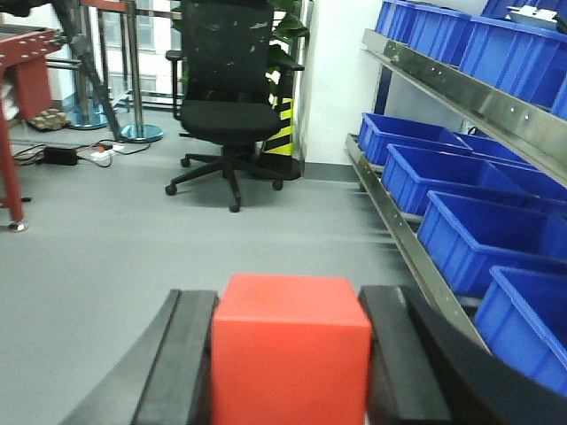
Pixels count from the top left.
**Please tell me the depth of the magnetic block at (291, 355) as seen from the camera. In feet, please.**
0.3

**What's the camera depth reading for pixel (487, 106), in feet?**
3.6

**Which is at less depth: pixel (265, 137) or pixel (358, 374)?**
pixel (358, 374)

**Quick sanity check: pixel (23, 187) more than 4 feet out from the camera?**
Yes.

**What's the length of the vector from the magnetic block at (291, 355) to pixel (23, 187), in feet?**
8.3

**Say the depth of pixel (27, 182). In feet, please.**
7.5

